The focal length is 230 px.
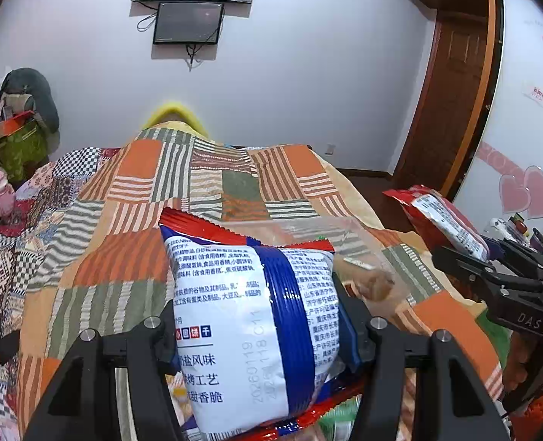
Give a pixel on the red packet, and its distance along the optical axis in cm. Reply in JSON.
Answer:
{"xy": [441, 219], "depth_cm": 13.7}

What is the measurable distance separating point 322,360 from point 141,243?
377 mm

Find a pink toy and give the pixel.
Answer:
(0,196)

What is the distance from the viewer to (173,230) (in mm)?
91

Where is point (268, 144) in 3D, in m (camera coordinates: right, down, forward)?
(-0.019, -0.576, 1.698)

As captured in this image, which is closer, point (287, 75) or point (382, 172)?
point (287, 75)

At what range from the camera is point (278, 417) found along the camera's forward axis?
6.5cm

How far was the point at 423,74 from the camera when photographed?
5.095 ft

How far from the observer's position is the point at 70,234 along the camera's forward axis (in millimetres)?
358

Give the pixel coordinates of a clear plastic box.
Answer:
(365,257)

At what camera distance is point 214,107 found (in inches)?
54.63

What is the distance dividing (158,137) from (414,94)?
90.11 inches

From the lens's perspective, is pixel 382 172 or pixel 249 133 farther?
pixel 382 172

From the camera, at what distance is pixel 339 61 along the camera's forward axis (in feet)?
4.62

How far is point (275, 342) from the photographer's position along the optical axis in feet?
0.23

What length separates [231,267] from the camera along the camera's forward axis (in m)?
0.08

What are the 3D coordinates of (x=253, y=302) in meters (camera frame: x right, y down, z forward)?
(-0.006, 0.027, 0.075)

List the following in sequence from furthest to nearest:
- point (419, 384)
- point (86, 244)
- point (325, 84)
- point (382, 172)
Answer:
point (382, 172)
point (325, 84)
point (86, 244)
point (419, 384)

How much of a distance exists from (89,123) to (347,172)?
2183 millimetres

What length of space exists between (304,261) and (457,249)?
0.12 meters

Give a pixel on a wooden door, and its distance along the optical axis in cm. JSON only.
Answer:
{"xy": [445, 97], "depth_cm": 141.0}
